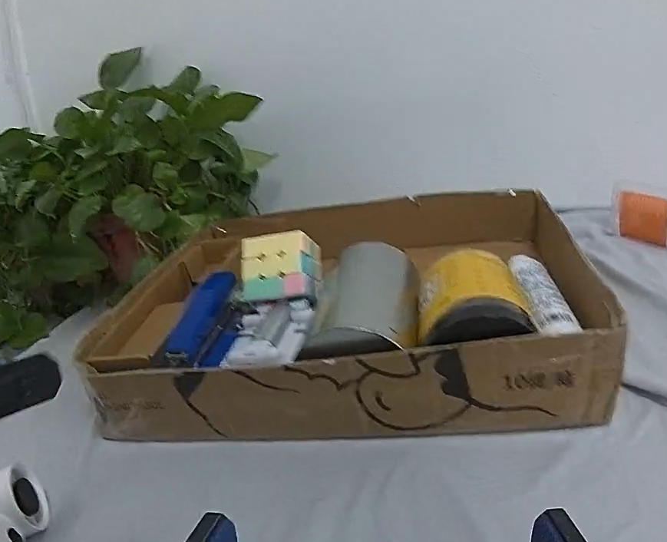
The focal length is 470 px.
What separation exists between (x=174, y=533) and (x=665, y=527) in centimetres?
27.9

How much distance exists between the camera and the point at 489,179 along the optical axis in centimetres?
75.2

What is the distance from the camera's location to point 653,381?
269 millimetres

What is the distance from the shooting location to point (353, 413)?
0.278 meters

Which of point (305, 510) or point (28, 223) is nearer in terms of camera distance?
point (305, 510)

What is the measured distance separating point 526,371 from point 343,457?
12.0 cm

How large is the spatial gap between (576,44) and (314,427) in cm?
70.2

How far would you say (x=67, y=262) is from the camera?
637mm

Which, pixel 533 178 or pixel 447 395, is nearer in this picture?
pixel 447 395

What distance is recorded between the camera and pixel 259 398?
11.37 inches

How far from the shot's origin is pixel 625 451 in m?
0.224

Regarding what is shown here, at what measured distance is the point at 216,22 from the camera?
2.273ft

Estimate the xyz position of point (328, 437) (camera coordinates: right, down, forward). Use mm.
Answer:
(-4, 105, 288)

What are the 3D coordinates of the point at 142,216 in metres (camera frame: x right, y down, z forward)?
(-0.244, -0.080, 0.577)

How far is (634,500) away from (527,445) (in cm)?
7.3

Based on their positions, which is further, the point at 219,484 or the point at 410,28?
the point at 410,28

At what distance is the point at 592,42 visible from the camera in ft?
2.036

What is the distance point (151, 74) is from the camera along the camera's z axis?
2.430ft

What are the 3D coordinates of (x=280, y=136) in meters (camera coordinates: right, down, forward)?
(-0.090, -0.227, 0.770)

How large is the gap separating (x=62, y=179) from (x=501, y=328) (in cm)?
61.0

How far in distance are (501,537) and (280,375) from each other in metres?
0.157
